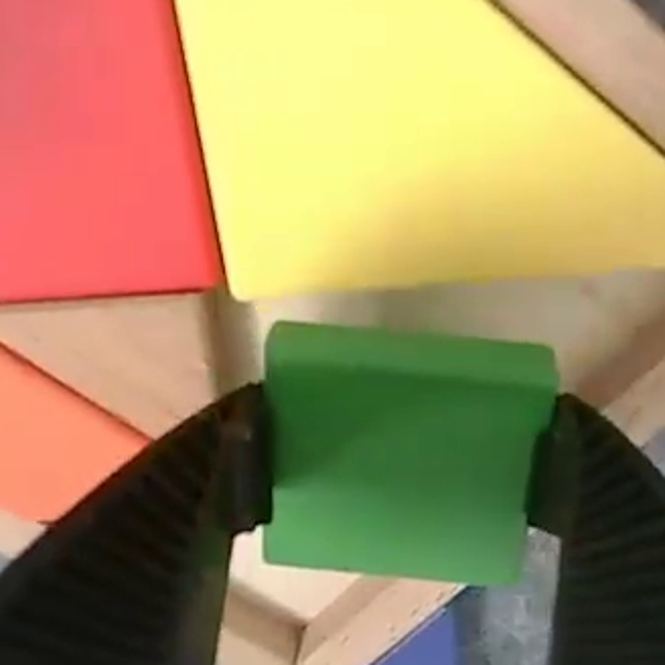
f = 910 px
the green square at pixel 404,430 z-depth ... 12 centimetres
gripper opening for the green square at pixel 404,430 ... 3 centimetres
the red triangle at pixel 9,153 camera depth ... 12 centimetres
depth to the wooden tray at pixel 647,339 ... 13 centimetres
